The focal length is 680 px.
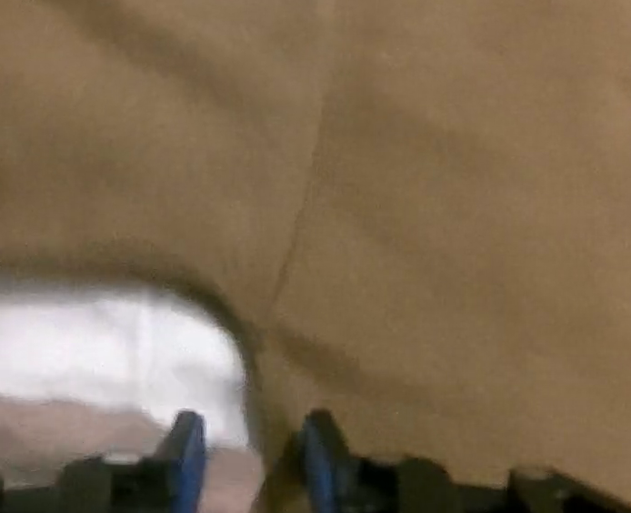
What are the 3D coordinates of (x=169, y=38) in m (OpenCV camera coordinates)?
(-0.043, -0.067, 0.197)

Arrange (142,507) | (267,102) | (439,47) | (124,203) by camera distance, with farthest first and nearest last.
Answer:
(439,47) → (267,102) → (124,203) → (142,507)

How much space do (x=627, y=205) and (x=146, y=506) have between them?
0.220 meters

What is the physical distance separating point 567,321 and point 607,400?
0.094 ft

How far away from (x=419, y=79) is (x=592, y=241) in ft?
0.277

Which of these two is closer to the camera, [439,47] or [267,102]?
[267,102]

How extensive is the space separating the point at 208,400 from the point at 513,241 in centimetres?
11.1

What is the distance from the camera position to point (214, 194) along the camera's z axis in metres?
0.183

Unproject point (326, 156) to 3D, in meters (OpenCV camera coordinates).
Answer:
(0.004, -0.030, 0.207)

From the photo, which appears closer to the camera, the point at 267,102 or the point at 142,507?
the point at 142,507

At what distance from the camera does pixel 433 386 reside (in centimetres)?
18.3

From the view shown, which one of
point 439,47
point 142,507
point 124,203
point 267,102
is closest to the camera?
point 142,507

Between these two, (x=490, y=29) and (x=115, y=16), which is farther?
(x=490, y=29)

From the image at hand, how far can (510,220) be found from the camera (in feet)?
0.724

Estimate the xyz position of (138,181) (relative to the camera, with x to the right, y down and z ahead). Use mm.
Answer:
(-46, -20, 174)

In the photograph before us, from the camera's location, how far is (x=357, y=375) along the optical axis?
17.8cm

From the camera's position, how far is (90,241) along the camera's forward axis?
163mm

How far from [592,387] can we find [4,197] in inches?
7.01

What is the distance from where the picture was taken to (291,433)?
0.546 ft

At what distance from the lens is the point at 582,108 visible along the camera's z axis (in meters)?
0.266

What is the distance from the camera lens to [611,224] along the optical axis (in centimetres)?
23.7

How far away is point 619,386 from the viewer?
0.663 feet

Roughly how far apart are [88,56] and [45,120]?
29mm
